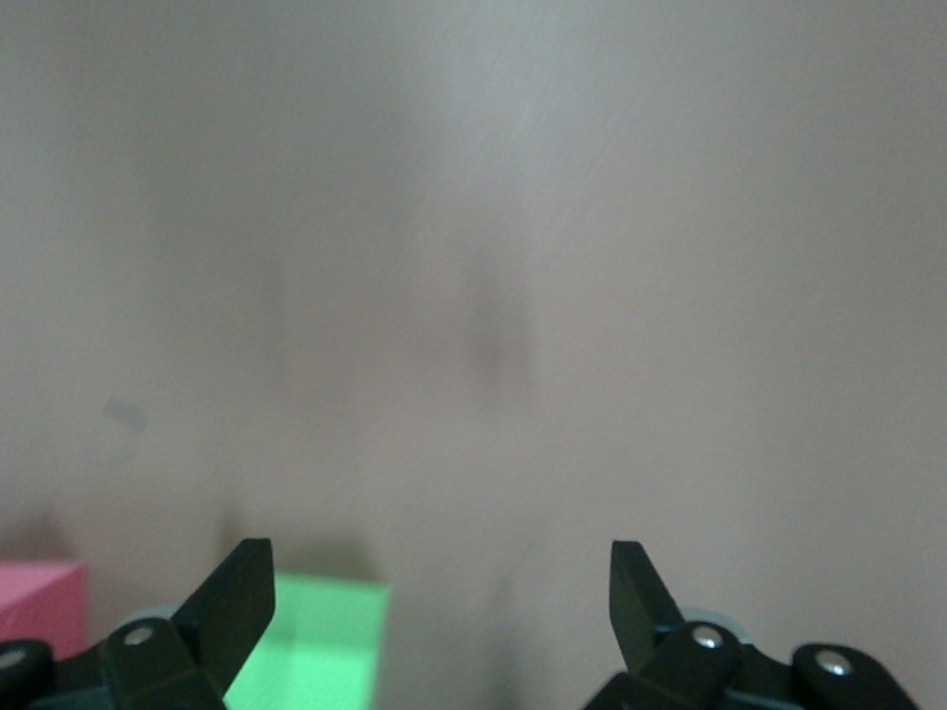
Vertical direction from the gripper's centerline to the green block at 314,661 in wrist view:
Down
finger-to-pink block at 40,592 gap:
17.8 cm
the green block at 314,661 left-right relation to gripper:
Left
the green block at 314,661 depth along approach from fingertips:
8.4 cm
